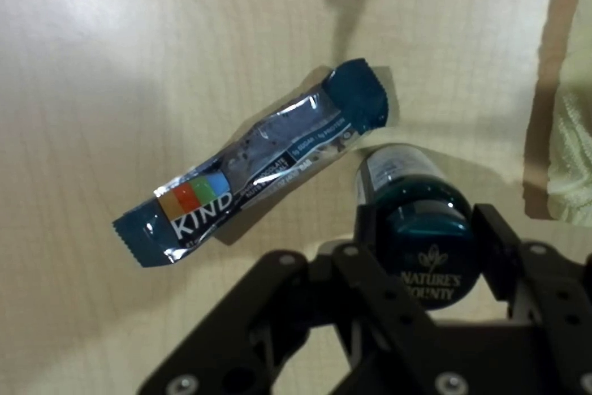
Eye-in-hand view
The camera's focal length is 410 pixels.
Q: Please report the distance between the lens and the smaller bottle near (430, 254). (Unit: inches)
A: 5.9 inches
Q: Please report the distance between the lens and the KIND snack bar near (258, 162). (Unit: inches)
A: 8.8 inches
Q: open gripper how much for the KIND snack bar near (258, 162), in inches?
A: 1.4 inches
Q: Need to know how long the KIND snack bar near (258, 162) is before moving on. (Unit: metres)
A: 0.154 metres
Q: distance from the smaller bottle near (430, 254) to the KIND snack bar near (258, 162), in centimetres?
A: 11.5 centimetres
